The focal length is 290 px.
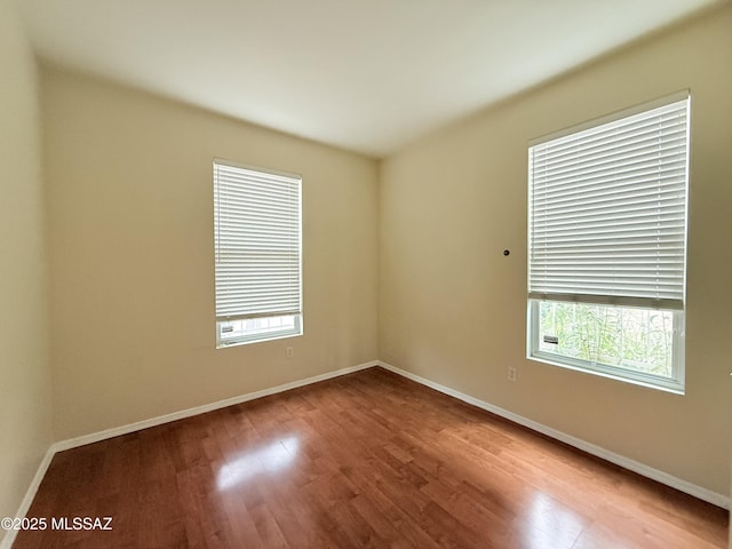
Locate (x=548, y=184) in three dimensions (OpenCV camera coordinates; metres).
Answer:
(1.47, -0.72, 2.33)

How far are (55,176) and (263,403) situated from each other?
8.08ft

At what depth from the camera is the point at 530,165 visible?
2432 mm

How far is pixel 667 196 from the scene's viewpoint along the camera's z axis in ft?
5.83

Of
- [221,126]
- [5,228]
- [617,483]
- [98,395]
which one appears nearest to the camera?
[5,228]

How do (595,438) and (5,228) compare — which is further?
(595,438)

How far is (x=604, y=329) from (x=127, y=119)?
13.2ft

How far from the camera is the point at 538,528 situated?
1492 millimetres

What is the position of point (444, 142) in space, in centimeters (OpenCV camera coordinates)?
(84, -142, 311)

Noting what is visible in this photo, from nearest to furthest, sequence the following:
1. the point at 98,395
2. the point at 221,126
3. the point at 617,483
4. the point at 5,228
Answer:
the point at 5,228 < the point at 617,483 < the point at 98,395 < the point at 221,126

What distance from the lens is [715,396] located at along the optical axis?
64.7 inches

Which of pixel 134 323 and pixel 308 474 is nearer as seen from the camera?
pixel 308 474

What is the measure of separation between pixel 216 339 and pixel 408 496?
2101mm

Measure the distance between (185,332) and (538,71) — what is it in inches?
140

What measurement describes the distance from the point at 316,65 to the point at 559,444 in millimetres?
3341

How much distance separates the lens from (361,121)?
2906mm

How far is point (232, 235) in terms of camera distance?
287 cm

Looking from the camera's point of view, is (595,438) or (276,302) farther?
(276,302)

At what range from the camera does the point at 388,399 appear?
2.97 metres

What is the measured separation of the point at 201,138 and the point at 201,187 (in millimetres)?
440

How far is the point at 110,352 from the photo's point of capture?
228 cm

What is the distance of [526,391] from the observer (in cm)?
245

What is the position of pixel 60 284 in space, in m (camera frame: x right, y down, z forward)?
(-2.22, 0.07, 2.10)
